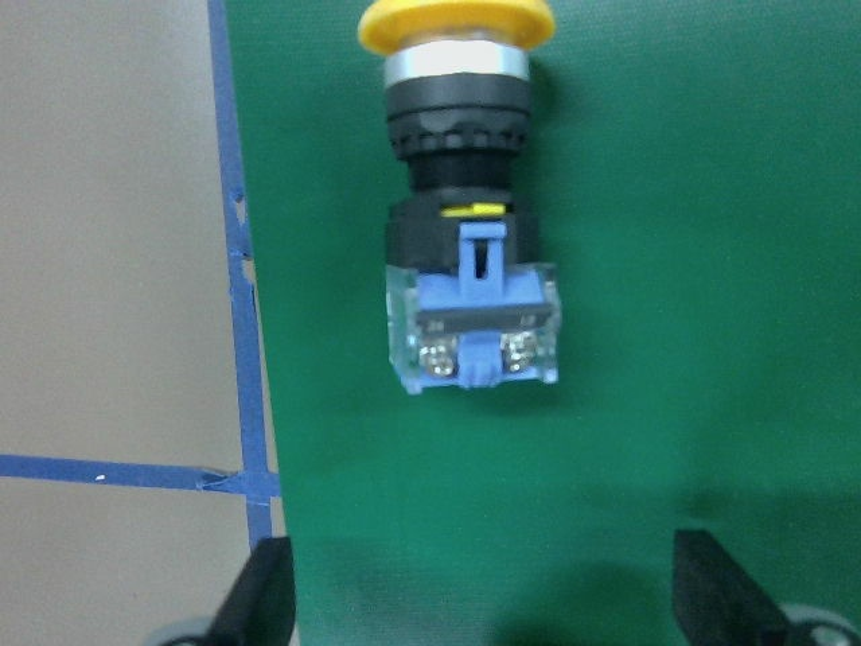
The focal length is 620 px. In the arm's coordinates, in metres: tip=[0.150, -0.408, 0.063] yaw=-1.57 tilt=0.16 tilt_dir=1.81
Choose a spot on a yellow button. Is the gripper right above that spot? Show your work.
Yellow button: pixel (393, 23)
Going straight down, the gripper lands at: (480, 552)
Gap right in the image ~ -0.013 m
Gap up in the image ~ 0.122 m
Image right, in the arm's axes = (cos(yaw), sin(yaw)) = (cos(-1.57), sin(-1.57)) = (0.001, -1.000)
Image up, in the arm's axes = (-sin(yaw), cos(yaw)) = (1.000, 0.001)
Move = gap right * image right + gap up * image up = -0.013 * (0.001, -1.000) + 0.122 * (1.000, 0.001) = (0.122, 0.013) m
Target = tip + move = (0.150, -0.408) + (0.122, 0.013) = (0.272, -0.395) m
Length of the move = sqrt(0.122**2 + 0.013**2) = 0.123 m
Lined up (within 0.02 m)? 0.123 >= 0.02, so no
